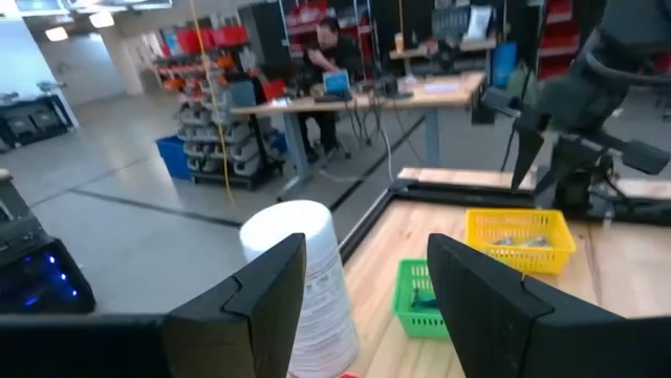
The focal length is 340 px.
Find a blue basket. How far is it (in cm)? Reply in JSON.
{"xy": [171, 146], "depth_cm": 358.2}
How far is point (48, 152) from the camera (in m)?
5.152
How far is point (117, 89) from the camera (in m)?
5.450
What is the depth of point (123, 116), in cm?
554.1
